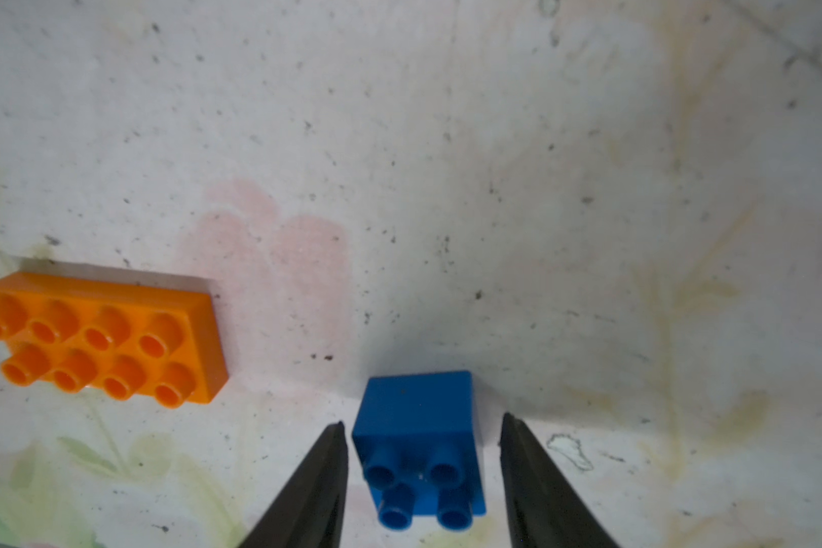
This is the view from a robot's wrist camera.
Query: Is the blue square brick left or right of the gripper, and by how much?
Result: 0.1 cm left
